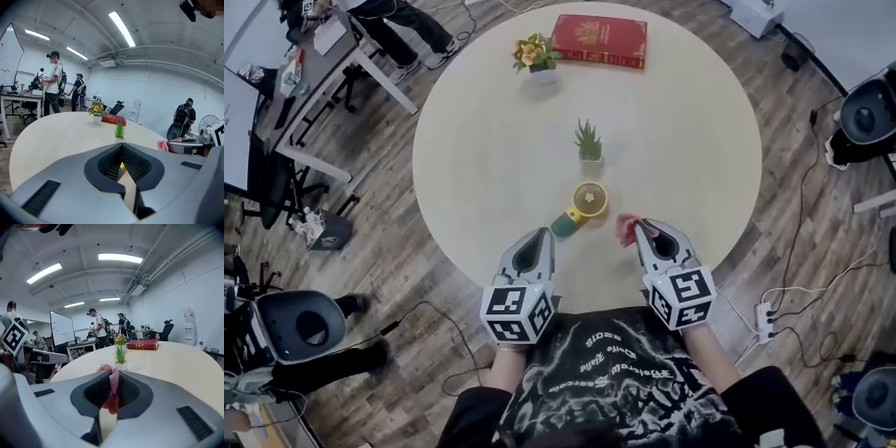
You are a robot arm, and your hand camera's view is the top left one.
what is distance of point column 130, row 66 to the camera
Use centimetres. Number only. 287.7
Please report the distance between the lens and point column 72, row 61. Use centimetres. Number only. 328.4
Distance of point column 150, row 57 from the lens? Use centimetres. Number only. 201.1
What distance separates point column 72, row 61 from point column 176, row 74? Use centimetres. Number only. 550.7
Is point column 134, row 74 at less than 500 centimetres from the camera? Yes.
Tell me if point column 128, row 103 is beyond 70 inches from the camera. Yes.
